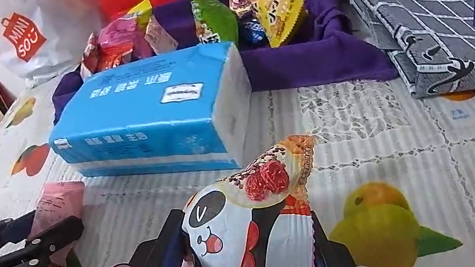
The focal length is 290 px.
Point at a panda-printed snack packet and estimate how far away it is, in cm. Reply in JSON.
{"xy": [248, 225], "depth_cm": 8.9}
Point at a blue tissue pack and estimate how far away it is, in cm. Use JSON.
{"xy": [173, 112], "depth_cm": 16.7}
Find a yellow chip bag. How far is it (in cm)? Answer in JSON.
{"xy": [282, 13], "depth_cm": 24.8}
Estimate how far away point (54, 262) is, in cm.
16.9
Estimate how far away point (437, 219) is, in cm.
13.3
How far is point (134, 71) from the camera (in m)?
0.212
